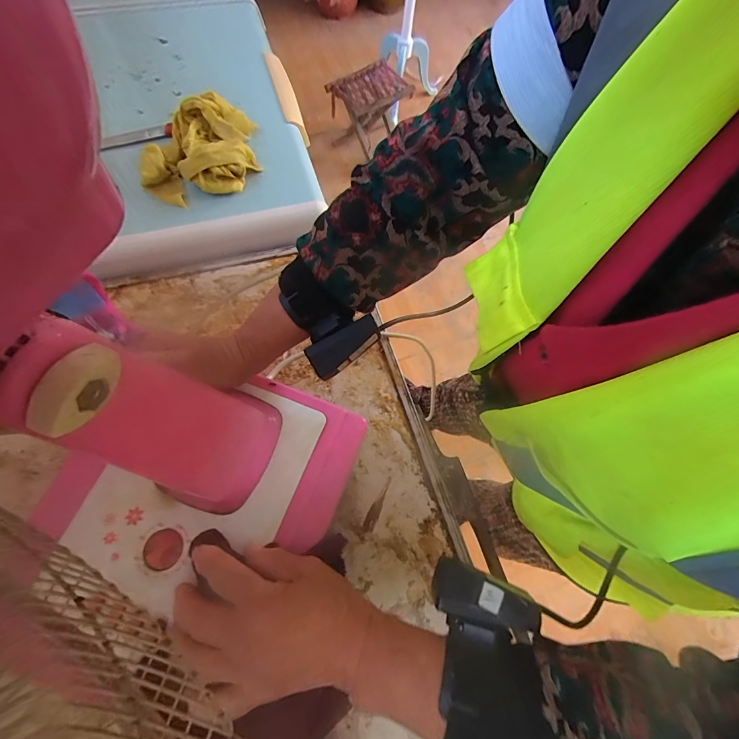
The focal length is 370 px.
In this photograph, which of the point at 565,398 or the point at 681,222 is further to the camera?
the point at 565,398

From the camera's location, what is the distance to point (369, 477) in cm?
39.4

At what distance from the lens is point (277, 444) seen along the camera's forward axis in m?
0.347

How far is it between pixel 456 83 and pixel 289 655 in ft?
1.259

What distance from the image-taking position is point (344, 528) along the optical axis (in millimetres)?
371

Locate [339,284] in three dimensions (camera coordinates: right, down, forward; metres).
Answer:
(-0.025, -0.072, 0.314)

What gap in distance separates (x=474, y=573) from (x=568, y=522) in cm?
11.0

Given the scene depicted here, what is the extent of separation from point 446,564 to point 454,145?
0.289m

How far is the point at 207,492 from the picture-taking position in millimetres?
305

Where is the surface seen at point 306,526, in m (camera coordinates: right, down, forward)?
(-0.054, 0.135, 0.319)

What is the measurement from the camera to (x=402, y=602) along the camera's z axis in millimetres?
352

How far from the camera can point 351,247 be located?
29.7 cm

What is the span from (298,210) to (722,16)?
43.6 cm

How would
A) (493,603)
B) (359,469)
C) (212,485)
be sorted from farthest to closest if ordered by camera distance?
1. (359,469)
2. (212,485)
3. (493,603)

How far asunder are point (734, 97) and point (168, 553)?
16.61 inches

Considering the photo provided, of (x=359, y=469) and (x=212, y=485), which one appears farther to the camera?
(x=359, y=469)

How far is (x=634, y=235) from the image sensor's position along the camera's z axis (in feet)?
0.547

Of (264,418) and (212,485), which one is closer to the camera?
(212,485)

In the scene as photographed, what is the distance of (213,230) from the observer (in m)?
0.475

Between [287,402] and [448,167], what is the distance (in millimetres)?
244

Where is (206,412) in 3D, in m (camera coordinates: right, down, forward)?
(-0.133, 0.035, 0.302)

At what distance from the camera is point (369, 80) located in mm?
1801

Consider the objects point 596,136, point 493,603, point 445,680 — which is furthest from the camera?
point 493,603
